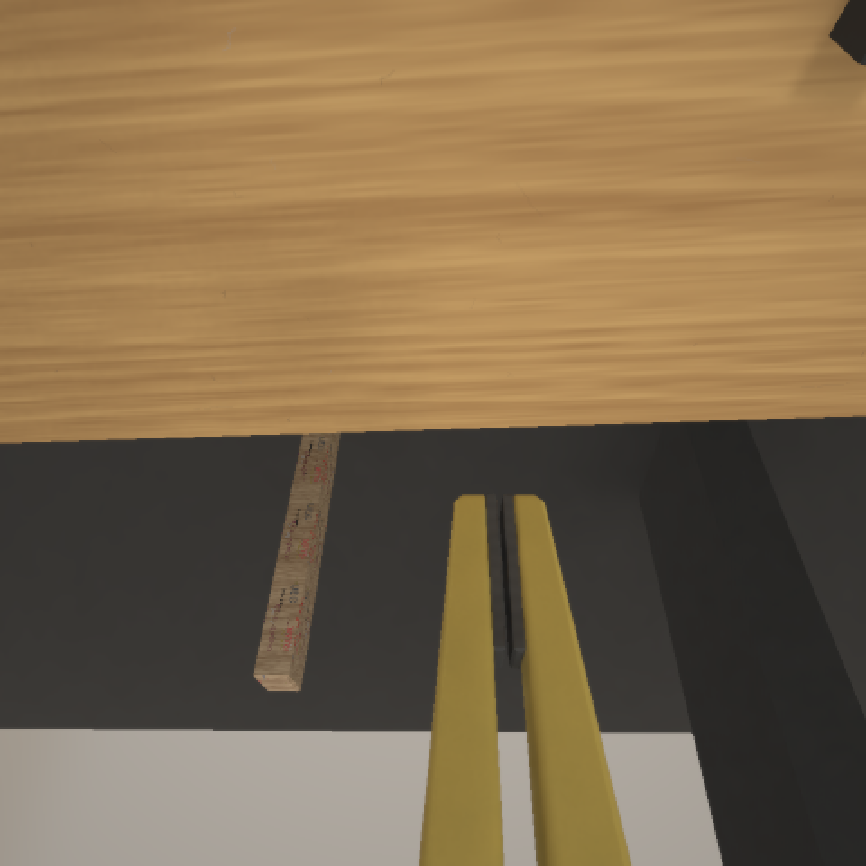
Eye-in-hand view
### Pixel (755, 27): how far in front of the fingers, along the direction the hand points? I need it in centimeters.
Roughly 10.8 centimeters ahead of the tips.

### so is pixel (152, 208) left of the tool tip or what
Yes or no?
yes

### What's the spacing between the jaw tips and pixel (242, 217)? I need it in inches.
The gap is 5.2 inches.

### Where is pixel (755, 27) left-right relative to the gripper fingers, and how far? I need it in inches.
Should be 2.5 inches right.

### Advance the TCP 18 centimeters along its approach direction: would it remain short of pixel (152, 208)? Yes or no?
no

